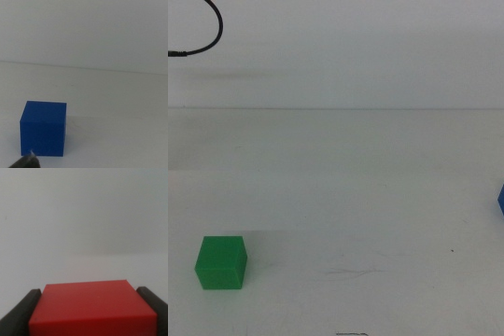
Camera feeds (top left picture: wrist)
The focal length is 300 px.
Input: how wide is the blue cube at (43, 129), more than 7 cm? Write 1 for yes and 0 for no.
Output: 0
